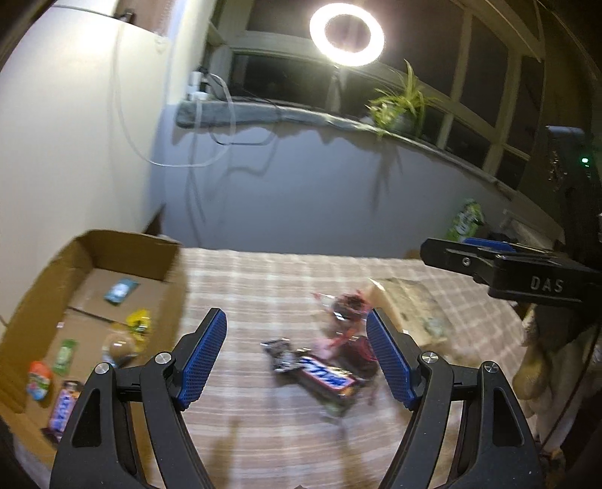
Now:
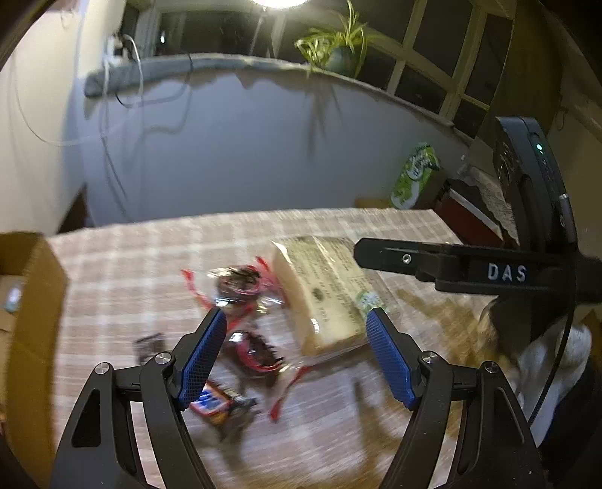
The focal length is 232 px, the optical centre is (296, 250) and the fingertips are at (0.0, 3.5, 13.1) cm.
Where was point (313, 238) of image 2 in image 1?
[397, 280]
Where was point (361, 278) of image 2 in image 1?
[431, 309]
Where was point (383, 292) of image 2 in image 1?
[444, 320]
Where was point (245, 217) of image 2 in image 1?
[339, 260]
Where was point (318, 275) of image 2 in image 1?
[404, 304]
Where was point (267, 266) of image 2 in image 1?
[365, 296]
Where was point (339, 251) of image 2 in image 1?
[415, 289]
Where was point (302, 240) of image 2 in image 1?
[390, 281]
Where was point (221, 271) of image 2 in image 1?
[338, 296]
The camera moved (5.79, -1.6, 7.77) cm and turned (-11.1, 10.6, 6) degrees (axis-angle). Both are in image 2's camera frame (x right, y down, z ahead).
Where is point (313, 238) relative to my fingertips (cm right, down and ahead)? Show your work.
In image 1: (397, 280)
Lens distortion: too large to triangulate
Depth ≈ 19.2 cm
Right of the camera = (x - centre x) × depth / focal length = (313 - 296) × 19.2 / 232 = 1.4 cm
Down from the camera = (y - centre y) × depth / focal length = (238 - 250) × 19.2 / 232 = -1.0 cm
From the fingertips = (right, down, depth) - fingertips = (1.4, -1.0, 19.2) - (0.0, 3.5, 13.1) = (1.4, -4.5, 6.1) cm
Between the fingers? no
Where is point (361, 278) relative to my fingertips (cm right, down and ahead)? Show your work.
In image 1: (431, 309)
Lens distortion: too large to triangulate
Depth ≈ 17.3 cm
Right of the camera = (x - centre x) × depth / focal length = (361 - 296) × 17.3 / 232 = 4.8 cm
Down from the camera = (y - centre y) × depth / focal length = (278 - 250) × 17.3 / 232 = 2.1 cm
From the fingertips = (right, down, depth) - fingertips = (4.8, 2.1, 17.3) - (0.0, 3.5, 13.1) = (4.8, -1.4, 4.2) cm
Between the fingers? no
